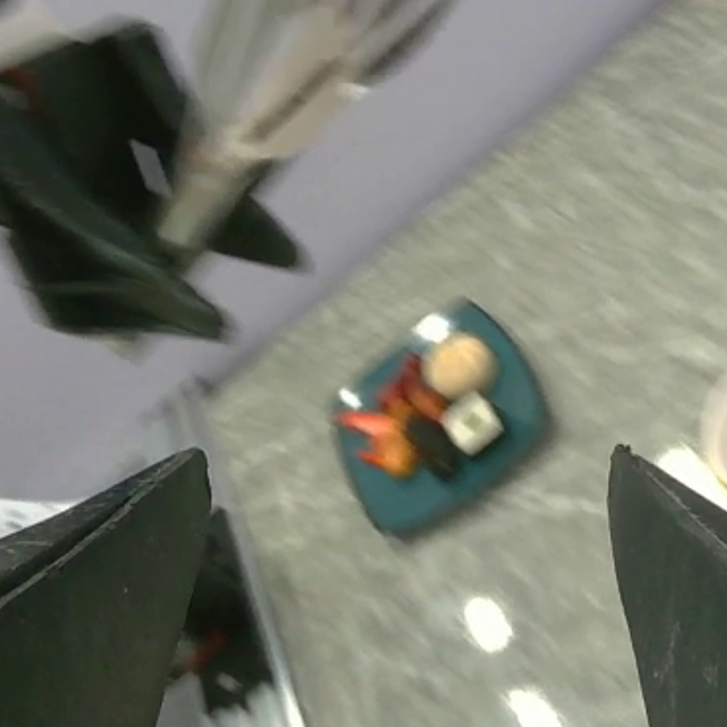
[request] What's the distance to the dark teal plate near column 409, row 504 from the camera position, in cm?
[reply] 64.6
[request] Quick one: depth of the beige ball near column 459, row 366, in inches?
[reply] 25.9
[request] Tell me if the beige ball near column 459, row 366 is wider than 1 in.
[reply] yes
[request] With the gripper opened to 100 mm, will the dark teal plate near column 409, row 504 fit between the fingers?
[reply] no
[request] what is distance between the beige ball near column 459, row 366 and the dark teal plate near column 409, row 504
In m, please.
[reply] 0.123
